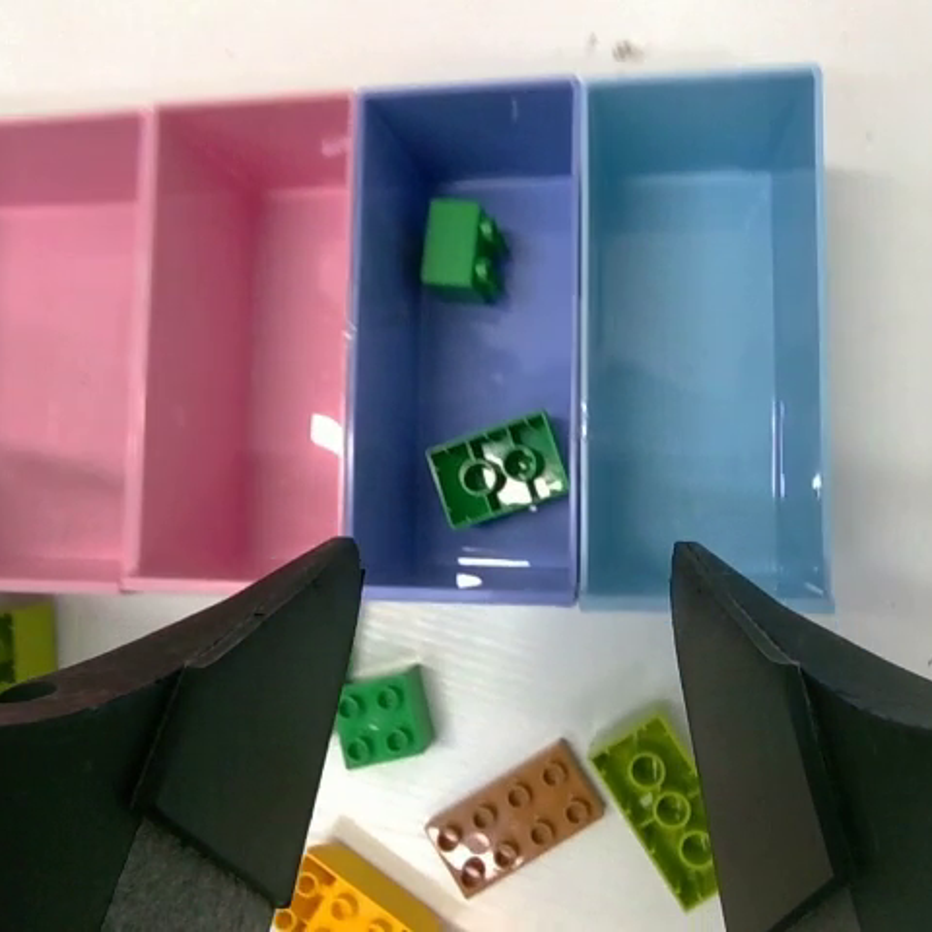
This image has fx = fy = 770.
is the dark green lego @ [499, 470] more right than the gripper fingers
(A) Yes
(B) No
(B) No

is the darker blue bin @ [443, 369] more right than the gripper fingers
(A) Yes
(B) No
(B) No

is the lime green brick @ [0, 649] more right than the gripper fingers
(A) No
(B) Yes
(A) No

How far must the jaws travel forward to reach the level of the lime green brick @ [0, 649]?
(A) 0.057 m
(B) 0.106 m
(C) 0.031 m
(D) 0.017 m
(A) 0.057 m

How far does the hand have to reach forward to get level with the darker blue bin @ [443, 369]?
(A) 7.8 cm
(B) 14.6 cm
(B) 14.6 cm

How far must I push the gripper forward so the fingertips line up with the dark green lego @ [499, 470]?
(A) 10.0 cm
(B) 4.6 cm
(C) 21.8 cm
(A) 10.0 cm

